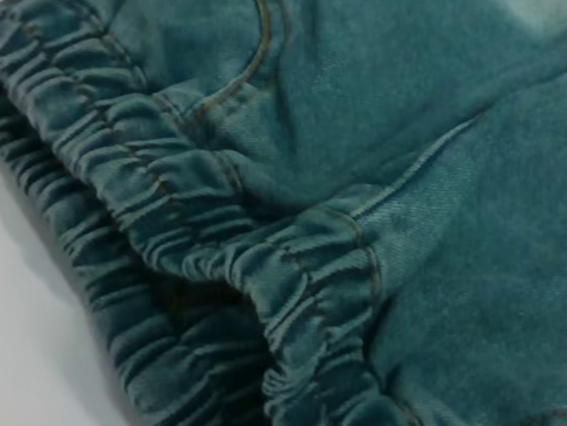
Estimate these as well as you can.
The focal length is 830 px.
From the camera, how far is the gathered waistband at pixel [276, 290] (mm)? Answer in a sentence.

Its depth is about 195 mm.

Which of pixel [70, 414] and pixel [10, 183] is at the greater distance from the camera? Answer in a sentence.

Pixel [10, 183] is deeper.

What's the camera's distance to pixel [3, 165] (mm)? Answer in a sentence.

The depth is 227 mm.

hey which is further back, pixel [169, 67] or pixel [258, 250]
Answer in a sentence.

I'd go with pixel [169, 67].

